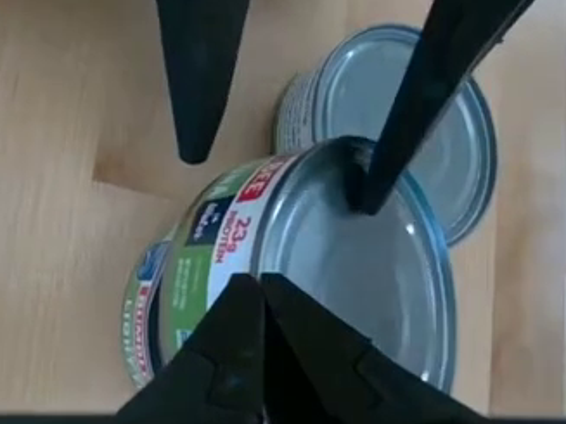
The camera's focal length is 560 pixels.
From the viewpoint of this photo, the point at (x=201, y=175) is 202 mm away.
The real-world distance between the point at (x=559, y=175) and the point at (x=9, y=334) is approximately 270 mm.
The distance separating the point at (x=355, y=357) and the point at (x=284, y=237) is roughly 48 mm.
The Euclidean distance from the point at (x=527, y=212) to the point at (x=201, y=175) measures 170 mm.
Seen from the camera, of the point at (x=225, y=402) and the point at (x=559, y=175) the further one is the point at (x=559, y=175).
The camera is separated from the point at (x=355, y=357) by 74 mm.
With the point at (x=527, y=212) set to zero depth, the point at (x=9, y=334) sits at -129 mm.
